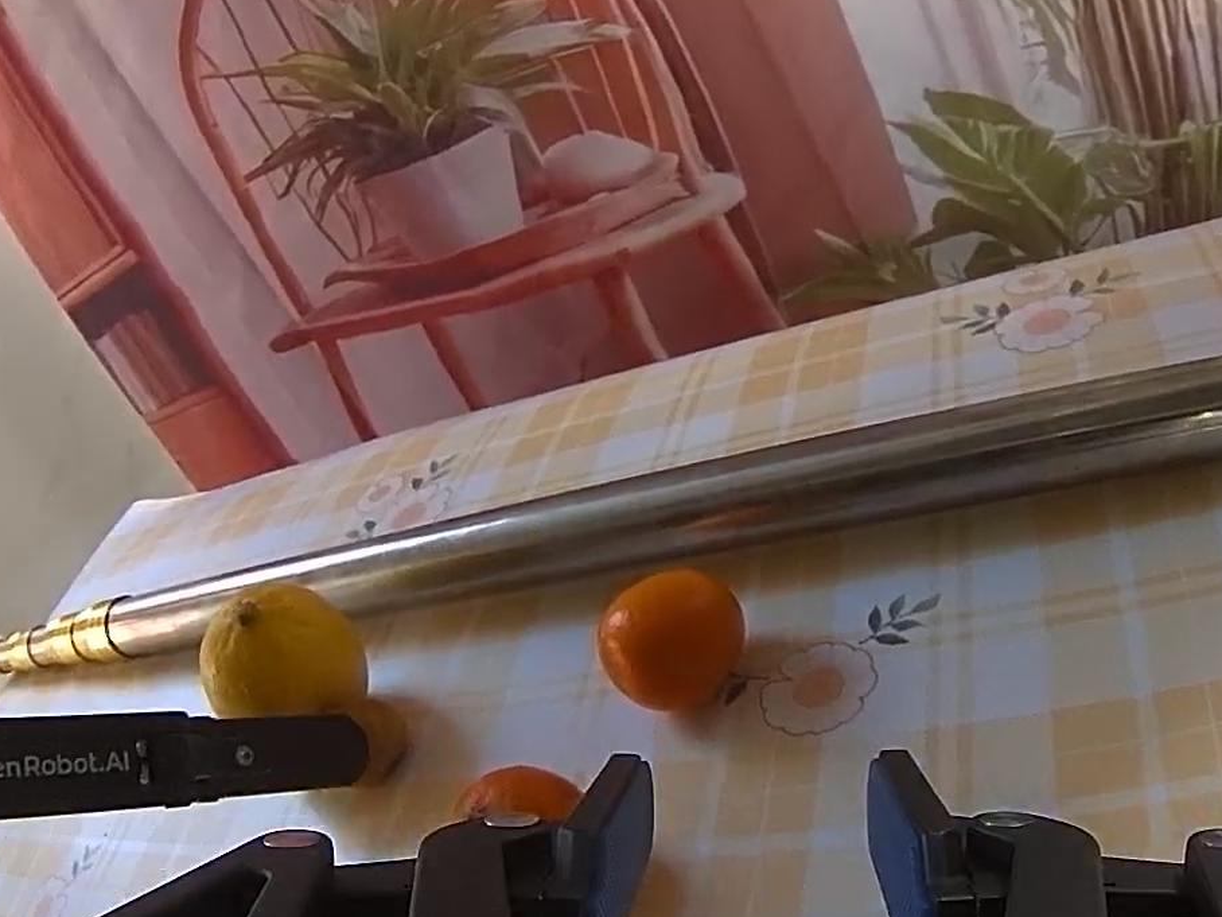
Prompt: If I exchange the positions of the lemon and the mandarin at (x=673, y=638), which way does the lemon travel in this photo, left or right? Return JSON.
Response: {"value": "right"}

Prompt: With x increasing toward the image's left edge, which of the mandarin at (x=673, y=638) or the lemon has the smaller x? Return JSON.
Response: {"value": "the mandarin"}

